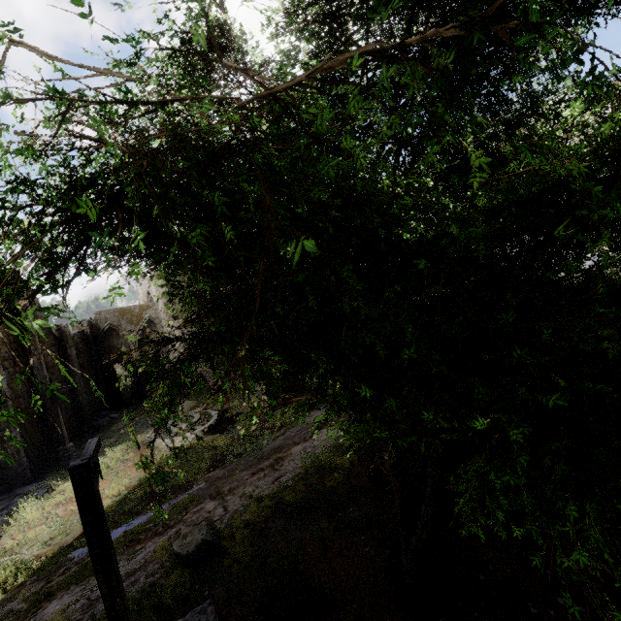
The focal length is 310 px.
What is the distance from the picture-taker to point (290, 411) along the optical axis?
60.6 ft

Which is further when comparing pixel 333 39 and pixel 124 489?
pixel 124 489

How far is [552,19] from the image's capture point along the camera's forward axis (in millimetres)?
1016

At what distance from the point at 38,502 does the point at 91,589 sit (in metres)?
7.87

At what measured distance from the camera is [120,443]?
62.2 feet

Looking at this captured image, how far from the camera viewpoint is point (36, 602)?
9258 mm

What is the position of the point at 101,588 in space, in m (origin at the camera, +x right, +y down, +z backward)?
(-3.61, 4.81, -5.37)

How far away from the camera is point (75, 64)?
1.13 meters

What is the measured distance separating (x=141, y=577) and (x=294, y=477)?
18.6 feet

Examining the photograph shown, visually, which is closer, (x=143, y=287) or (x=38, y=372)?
(x=38, y=372)

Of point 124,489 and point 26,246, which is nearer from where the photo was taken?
point 26,246

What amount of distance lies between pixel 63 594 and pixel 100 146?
13624mm

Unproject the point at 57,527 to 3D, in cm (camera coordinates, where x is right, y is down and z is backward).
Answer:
(-1025, 880, -1259)

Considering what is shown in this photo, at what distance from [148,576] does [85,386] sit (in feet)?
77.2

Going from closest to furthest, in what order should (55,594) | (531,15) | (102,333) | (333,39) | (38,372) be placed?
(531,15)
(333,39)
(55,594)
(38,372)
(102,333)

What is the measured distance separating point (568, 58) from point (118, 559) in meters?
14.5

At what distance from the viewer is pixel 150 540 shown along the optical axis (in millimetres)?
10750

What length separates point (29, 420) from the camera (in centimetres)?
1922

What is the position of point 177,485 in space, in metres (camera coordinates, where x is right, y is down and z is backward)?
(-5.93, 7.79, -13.80)

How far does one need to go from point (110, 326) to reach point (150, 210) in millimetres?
34773

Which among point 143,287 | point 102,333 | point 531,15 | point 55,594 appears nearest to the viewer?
point 531,15

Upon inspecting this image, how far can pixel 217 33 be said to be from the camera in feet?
19.3

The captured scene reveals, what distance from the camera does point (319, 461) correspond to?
516 inches
